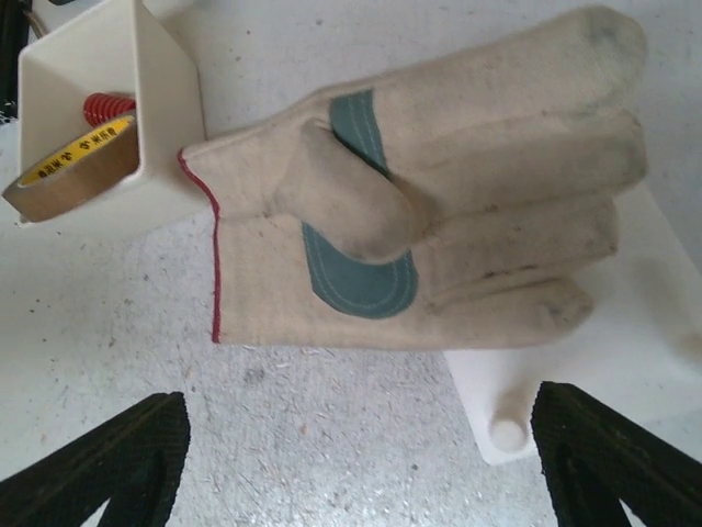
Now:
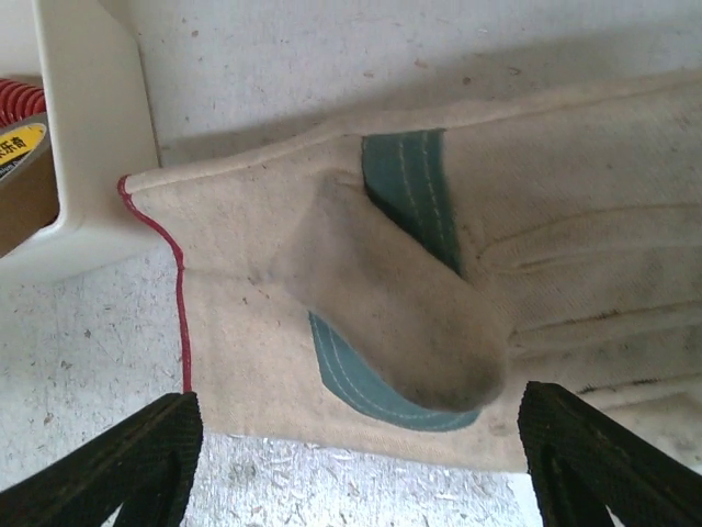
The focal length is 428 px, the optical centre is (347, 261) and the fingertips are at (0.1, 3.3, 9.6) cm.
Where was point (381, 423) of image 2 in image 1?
[353, 318]
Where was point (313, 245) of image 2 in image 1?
[299, 169]
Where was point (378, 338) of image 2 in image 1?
[336, 220]
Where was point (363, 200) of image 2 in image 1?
[330, 135]
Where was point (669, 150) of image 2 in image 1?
[486, 84]
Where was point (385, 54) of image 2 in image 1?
[372, 66]
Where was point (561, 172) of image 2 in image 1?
[435, 104]
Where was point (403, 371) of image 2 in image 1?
[348, 236]
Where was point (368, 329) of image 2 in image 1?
[327, 216]
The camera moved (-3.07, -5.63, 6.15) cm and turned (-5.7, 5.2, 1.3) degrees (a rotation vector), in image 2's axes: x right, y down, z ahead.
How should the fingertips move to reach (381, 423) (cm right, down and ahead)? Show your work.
In image 1: (353, 318)
Lens distortion: small
With the camera's turn undone = (353, 318) rotated by (5.7, -5.2, -1.3) degrees = (315, 275)
Disparity in y = 275 - 423 = -148 px
Pixels from centre = 275 - 261 = 14 px
Depth = (focal length * move down - pixels from centre * move ahead) / disparity = (428 * (-5.63) - 14 * 6.15) / (-148) = (-2409.64 - 86.1) / (-148) = -2495.74 / (-148) = 16.9 cm
Right of the camera = (x - centre x) * depth / focal length = (381 - 347) * 16.9 / 428 = 1.3 cm
Down from the camera = (y - centre y) * depth / focal length = (423 - 261) * 16.9 / 428 = 6.4 cm
From the fingertips = (right, down, depth) - fingertips = (1.3, 6.4, 16.9) - (0.1, 3.3, 9.6) = (1.2, 3.1, 7.3) cm
Would the fingertips close on that exact spot? no
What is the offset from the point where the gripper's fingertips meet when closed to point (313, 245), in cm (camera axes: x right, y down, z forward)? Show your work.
In image 1: (299, 169)
Lens distortion: small
With the camera's turn undone = (299, 169) rotated by (5.7, -5.2, -1.3) degrees = (255, 123)
Disparity in y = 123 - 245 = -122 px
Pixels from centre = 123 - 261 = -138 px
Depth = (focal length * move down - pixels from centre * move ahead) / disparity = (428 * (-5.63) - (-138) * 6.15) / (-122) = (-2409.64 - (-848.7)) / (-122) = -1560.94 / (-122) = 12.8 cm
Right of the camera = (x - centre x) * depth / focal length = (313 - 347) * 12.8 / 428 = -1.0 cm
Down from the camera = (y - centre y) * depth / focal length = (245 - 261) * 12.8 / 428 = -0.5 cm
From the fingertips = (right, down, depth) - fingertips = (-1.0, -0.5, 12.8) - (0.1, 3.3, 9.6) = (-1.1, -3.8, 3.2) cm
Would the fingertips close on that exact spot? no
